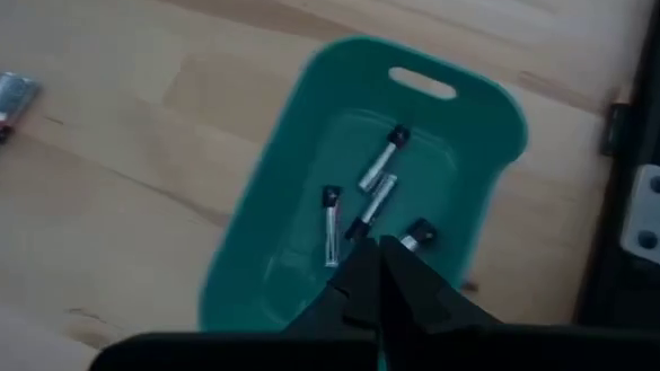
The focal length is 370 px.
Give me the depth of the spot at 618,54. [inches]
Roughly 8.7in.

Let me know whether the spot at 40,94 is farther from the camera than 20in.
no

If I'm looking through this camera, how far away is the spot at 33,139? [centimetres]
Estimated at 22.6cm.

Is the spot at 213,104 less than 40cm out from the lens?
yes

